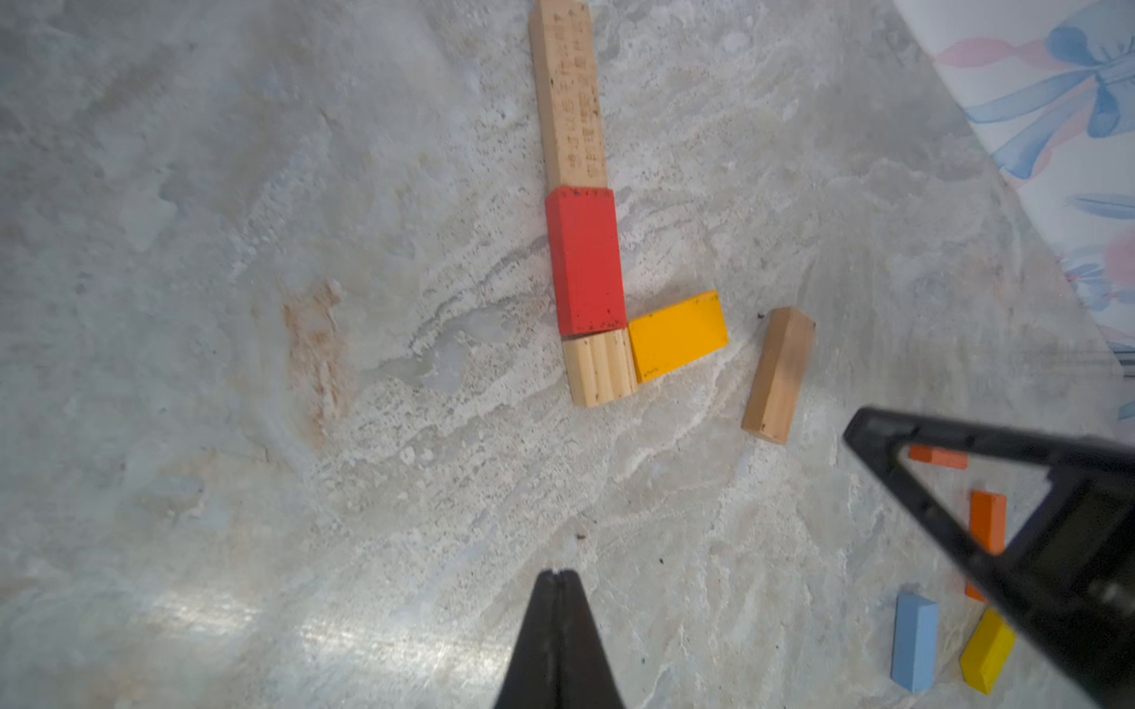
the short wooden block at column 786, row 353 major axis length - 0.078 m
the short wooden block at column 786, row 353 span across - 0.029 m
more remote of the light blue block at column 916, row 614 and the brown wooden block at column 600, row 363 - the light blue block
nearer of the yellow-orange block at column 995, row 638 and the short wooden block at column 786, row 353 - the short wooden block
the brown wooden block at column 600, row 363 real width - 0.032 m
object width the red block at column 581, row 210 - 0.032 m
